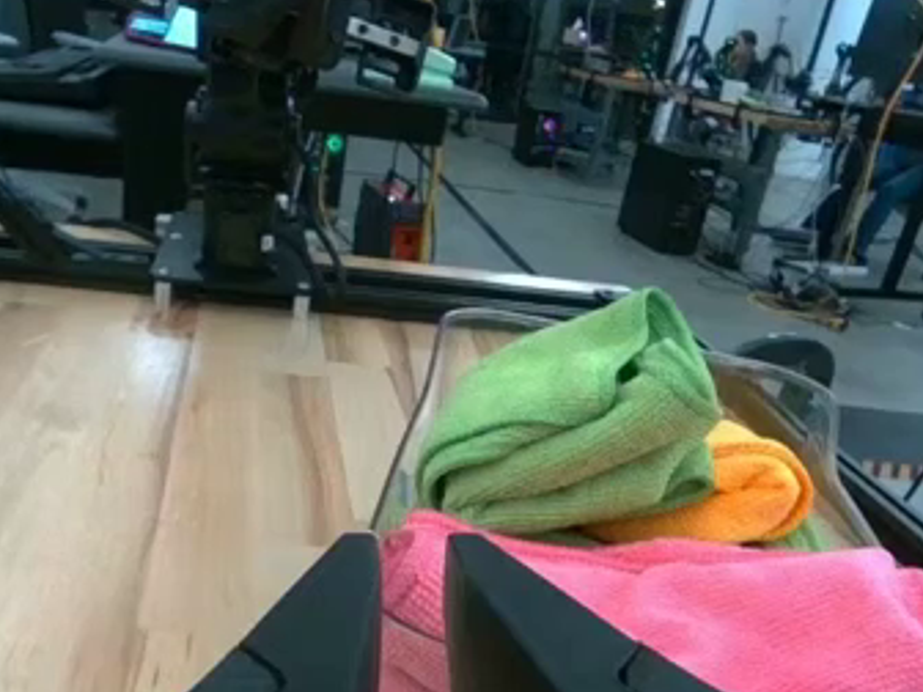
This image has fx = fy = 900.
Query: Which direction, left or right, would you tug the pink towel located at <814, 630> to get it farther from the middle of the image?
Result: Right.
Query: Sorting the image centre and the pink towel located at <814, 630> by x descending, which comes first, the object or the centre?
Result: The object.
